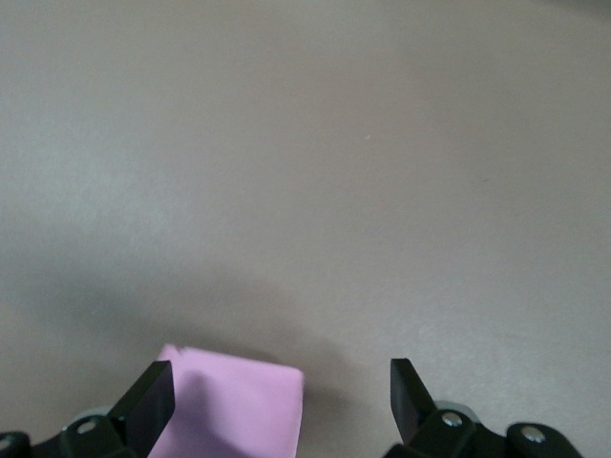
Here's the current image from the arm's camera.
How does the arm need to move the fingertips, in the gripper frame, to reach the pink block?
A: right: 2.1 cm; down: 2.3 cm; forward: 0.7 cm
B: right: 2.1 cm; up: 2.3 cm; forward: 0.7 cm
C: left: 2.1 cm; down: 2.3 cm; forward: 0.7 cm
D: left: 2.1 cm; up: 2.3 cm; forward: 0.7 cm
Answer:
C
